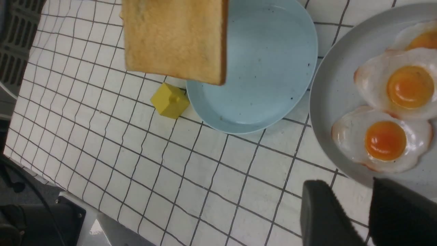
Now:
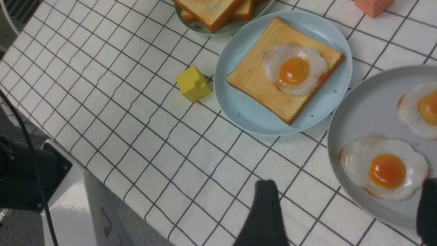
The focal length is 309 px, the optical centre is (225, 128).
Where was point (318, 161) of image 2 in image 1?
[309, 145]
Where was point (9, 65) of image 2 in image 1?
[16, 131]
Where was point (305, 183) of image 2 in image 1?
[302, 172]
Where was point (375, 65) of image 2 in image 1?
[342, 23]
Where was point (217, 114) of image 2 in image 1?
[201, 123]
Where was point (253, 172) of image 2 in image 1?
[248, 174]
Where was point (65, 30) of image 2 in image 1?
[52, 83]
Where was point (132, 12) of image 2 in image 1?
[103, 47]
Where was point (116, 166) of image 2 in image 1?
[124, 202]
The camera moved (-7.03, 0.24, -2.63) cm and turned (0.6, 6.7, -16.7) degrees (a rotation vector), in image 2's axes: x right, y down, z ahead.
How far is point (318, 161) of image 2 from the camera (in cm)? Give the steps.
In image 1: (309, 145)
Lens distortion: small
Without the rotation = (309, 145) rotated by (-0.6, -6.7, 16.7) degrees = (263, 166)
Disparity in x = 263 - 318 = -55 px
Pixels from centre = 263 - 225 = 38 px
Depth = (focal length × move right - pixels from centre × move ahead) / disparity = (309 × (-7.03) - 38 × (-2.63)) / (-55) = (-2172.27 - (-99.94)) / (-55) = -2072.33 / (-55) = 37.7 cm
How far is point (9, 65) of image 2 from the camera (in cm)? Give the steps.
In image 1: (16, 131)
Lens distortion: small
Without the rotation = (16, 131) rotated by (-0.6, -6.7, 16.7) degrees = (-32, 63)
Disparity in x = -32 - 9 = -41 px
Pixels from centre = -32 - 225 = -257 px
Depth = (focal length × move right - pixels from centre × move ahead) / disparity = (309 × (-7.03) - (-257) × (-2.63)) / (-41) = (-2172.27 - 675.91) / (-41) = -2848.18 / (-41) = 69.5 cm
